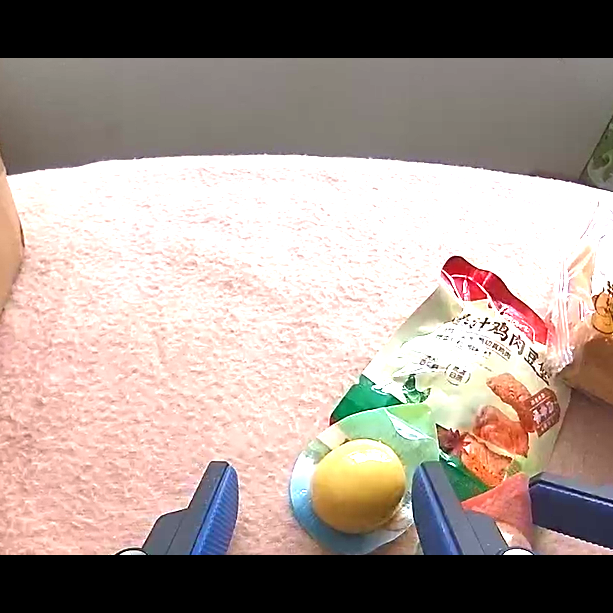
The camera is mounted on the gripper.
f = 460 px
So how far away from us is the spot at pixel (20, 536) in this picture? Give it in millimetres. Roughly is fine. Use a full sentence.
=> The photo places the spot at pixel (20, 536) at a depth of 101 mm.
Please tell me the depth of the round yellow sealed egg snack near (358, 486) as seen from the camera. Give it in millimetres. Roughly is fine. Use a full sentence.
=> Judging by eye, the round yellow sealed egg snack near (358, 486) is 112 mm from the camera.
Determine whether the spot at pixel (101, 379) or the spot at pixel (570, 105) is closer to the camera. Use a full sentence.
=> Comparing the spot at pixel (101, 379) with the spot at pixel (570, 105), the nearer to the camera is the spot at pixel (101, 379).
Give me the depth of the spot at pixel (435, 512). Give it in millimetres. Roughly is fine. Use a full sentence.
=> The depth of the spot at pixel (435, 512) is 93 mm.
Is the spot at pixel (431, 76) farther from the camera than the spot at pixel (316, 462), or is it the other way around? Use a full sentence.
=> Measured from the camera, the farther of the spot at pixel (431, 76) and the spot at pixel (316, 462) is the spot at pixel (431, 76).
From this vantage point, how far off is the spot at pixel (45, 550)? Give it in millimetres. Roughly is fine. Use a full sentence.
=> The spot at pixel (45, 550) appears at a camera distance of 101 mm.
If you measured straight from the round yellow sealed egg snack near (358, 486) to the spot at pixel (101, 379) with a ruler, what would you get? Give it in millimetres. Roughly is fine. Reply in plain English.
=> Straight-line distance, the round yellow sealed egg snack near (358, 486) to the spot at pixel (101, 379): 88 mm.
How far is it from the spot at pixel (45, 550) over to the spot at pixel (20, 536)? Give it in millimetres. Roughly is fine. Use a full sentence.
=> Going straight from the spot at pixel (45, 550) to the spot at pixel (20, 536) covers 9 mm.
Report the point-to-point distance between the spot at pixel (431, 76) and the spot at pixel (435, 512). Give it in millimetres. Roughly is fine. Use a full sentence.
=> A string stretched from the spot at pixel (431, 76) to the spot at pixel (435, 512) would measure 694 mm.
